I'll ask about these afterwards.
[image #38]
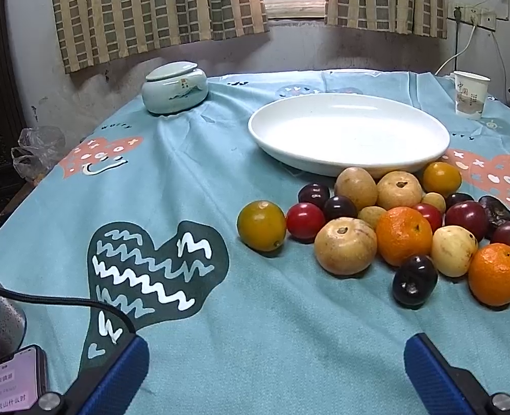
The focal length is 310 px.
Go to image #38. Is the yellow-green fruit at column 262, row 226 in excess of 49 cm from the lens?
No.
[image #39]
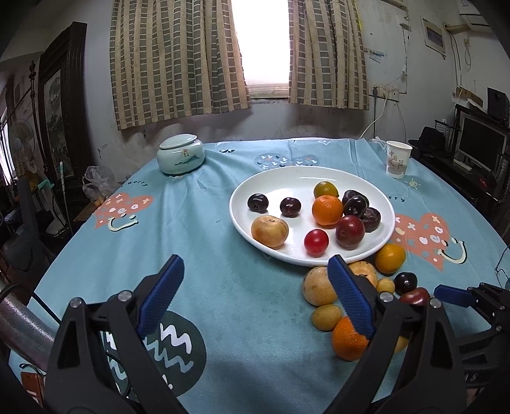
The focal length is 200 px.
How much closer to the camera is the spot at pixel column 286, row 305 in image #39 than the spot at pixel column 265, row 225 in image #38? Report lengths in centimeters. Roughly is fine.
6 cm.
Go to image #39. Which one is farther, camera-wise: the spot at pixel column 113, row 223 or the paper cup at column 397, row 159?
The paper cup at column 397, row 159.
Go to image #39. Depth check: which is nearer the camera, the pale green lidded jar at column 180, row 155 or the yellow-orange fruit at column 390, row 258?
The yellow-orange fruit.
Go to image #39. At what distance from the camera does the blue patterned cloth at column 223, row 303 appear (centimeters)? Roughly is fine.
Approximately 19 cm.
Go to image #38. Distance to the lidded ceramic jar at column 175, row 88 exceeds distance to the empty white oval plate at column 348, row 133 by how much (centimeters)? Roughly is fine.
Approximately 15 cm.
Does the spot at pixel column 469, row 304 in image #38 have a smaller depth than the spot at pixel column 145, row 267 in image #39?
Yes.
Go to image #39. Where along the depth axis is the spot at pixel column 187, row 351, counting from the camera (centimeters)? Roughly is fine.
Approximately 14 cm.
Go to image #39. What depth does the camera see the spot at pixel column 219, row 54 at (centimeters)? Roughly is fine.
Approximately 78 cm.
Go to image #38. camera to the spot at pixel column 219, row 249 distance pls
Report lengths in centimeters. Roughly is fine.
Approximately 25 cm.
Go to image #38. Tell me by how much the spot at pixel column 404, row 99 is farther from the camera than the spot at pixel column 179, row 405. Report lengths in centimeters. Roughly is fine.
Approximately 39 cm.
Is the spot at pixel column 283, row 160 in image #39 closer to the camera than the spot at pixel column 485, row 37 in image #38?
Yes.
